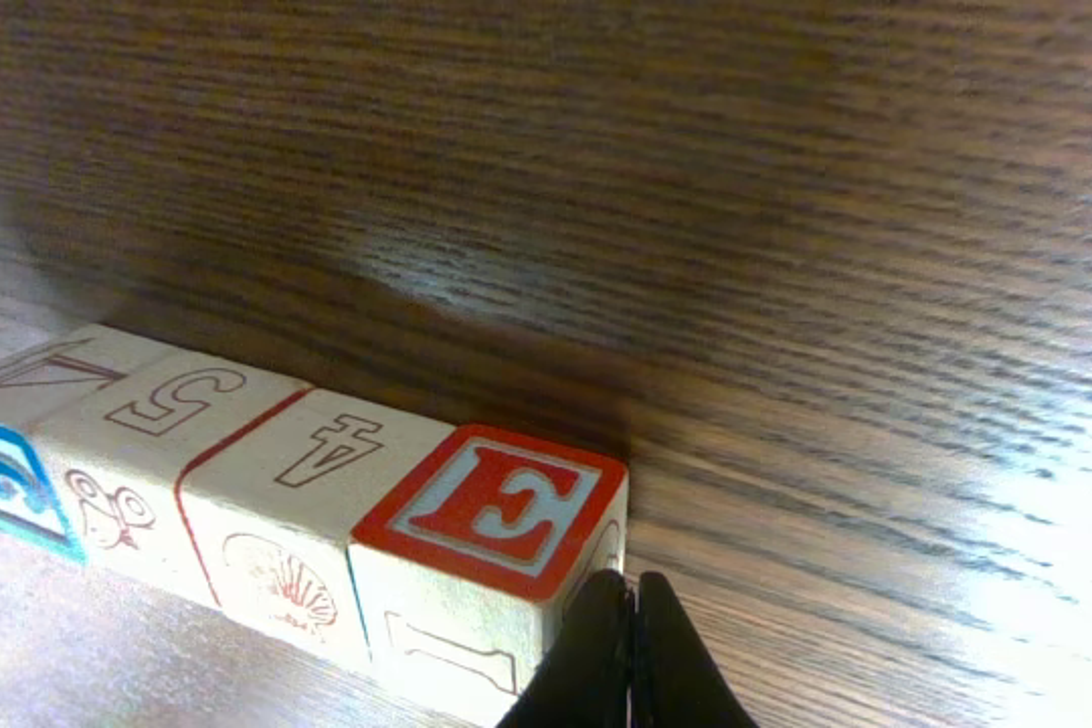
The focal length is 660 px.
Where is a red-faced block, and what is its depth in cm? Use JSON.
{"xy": [480, 544], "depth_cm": 8.7}
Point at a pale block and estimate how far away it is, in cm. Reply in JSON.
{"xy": [278, 498], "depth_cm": 9.5}
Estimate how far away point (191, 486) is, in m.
0.097
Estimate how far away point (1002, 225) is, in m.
0.071
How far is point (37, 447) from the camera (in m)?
0.106
